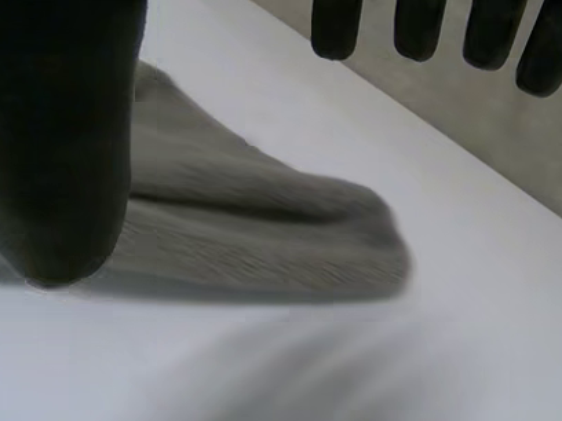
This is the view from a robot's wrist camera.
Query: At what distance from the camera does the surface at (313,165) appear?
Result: Measured from the camera, the surface at (313,165) is 47.4 cm away.
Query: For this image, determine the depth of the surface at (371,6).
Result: The surface at (371,6) lies at roughly 75.1 cm from the camera.
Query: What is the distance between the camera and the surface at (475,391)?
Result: From the lens, the surface at (475,391) is about 33.5 cm away.
